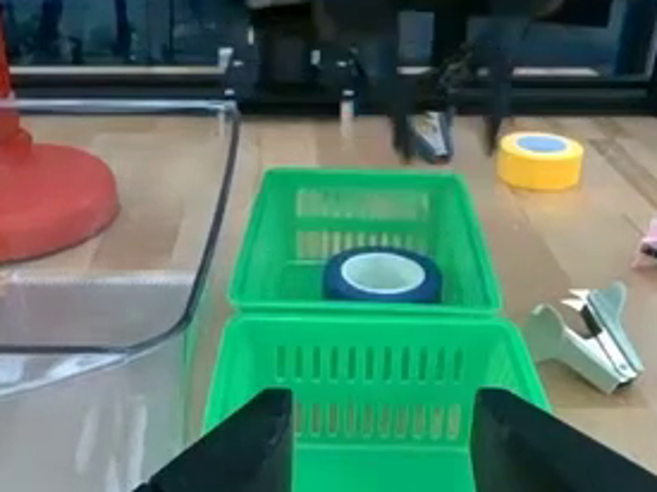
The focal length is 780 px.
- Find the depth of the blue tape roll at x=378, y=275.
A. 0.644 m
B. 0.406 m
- B. 0.406 m
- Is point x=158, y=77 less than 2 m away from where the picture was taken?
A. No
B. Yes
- B. Yes
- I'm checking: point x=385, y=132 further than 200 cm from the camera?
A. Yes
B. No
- B. No
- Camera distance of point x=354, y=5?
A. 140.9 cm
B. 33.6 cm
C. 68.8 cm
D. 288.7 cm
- B. 33.6 cm
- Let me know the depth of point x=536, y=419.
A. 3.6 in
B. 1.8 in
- A. 3.6 in
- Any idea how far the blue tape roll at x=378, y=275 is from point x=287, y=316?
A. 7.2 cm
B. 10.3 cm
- B. 10.3 cm
